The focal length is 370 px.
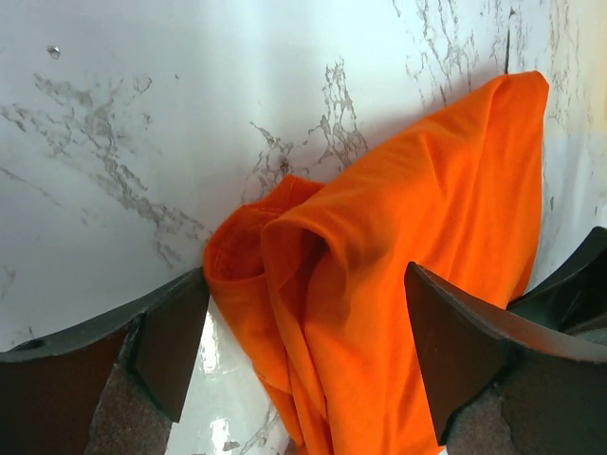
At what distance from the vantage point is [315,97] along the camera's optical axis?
0.168 metres

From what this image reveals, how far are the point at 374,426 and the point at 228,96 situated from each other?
0.550 feet

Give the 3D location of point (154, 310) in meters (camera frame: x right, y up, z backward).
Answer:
(-0.041, -0.021, -0.098)

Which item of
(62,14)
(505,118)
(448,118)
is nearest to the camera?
(62,14)

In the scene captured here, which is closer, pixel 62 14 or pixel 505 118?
pixel 62 14

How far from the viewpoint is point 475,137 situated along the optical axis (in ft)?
0.648

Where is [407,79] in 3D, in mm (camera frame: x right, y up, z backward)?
(53, 81, -200)

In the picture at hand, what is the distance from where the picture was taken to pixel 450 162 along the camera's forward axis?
184 millimetres

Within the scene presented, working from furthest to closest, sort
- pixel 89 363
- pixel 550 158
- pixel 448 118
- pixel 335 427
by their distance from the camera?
pixel 550 158, pixel 448 118, pixel 335 427, pixel 89 363

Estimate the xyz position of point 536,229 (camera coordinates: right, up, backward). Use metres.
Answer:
(0.169, -0.001, -0.273)

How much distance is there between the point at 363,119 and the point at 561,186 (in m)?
0.267

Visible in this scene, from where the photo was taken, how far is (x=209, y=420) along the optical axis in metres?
0.168

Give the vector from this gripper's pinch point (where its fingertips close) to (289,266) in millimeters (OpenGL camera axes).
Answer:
(-5, 5, 11)

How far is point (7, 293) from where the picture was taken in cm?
11.5

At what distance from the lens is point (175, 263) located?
0.476ft

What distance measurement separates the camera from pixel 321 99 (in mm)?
170

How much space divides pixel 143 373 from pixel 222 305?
0.057 meters

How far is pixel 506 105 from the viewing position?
0.224m

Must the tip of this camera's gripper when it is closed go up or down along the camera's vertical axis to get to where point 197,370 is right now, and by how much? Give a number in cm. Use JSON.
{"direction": "down", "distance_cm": 4.2}

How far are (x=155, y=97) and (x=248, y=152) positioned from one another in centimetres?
4.1

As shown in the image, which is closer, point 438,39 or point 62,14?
point 62,14

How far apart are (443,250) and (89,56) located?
0.176 metres

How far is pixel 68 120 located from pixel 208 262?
6.6cm

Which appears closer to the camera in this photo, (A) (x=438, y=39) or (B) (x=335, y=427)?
(B) (x=335, y=427)

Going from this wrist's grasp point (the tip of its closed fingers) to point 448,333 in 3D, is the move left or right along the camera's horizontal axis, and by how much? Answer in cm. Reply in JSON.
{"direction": "right", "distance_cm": 4.0}

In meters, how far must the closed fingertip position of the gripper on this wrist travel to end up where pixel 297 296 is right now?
0.009

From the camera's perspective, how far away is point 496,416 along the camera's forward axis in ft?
0.251
